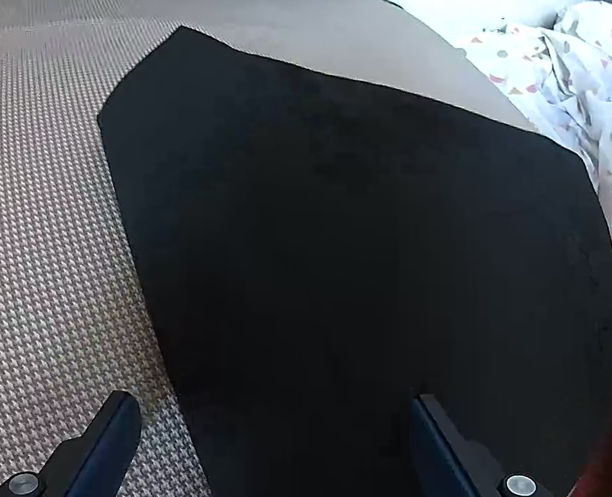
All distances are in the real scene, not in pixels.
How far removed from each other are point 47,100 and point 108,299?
0.141 m

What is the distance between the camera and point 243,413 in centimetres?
14.2

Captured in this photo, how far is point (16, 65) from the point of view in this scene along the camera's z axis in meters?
0.217

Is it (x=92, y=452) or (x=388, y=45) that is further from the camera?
(x=388, y=45)

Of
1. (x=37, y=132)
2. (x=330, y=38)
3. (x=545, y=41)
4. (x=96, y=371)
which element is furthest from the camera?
(x=545, y=41)

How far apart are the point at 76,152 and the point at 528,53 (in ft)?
3.414

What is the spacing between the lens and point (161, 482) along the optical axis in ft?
0.433

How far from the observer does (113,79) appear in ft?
0.808

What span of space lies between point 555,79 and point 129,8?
0.942 meters

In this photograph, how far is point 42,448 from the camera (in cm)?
11.8

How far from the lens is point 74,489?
0.063 m

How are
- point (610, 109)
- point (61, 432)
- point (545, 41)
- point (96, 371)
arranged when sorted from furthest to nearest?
point (545, 41) → point (610, 109) → point (96, 371) → point (61, 432)

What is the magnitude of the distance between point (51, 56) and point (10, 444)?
246 millimetres

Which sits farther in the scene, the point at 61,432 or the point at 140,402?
the point at 140,402

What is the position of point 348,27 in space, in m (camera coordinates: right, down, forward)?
(0.057, -0.271, 0.474)

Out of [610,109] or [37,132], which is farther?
[610,109]

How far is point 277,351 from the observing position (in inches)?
6.09

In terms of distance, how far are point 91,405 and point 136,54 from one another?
0.245m

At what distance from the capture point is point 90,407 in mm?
136

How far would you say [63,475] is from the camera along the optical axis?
0.214 feet

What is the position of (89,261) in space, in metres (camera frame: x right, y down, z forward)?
(-0.095, 0.005, 0.173)

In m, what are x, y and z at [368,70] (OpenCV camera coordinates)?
(0.067, -0.188, 0.421)

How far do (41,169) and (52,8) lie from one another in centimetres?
19.0
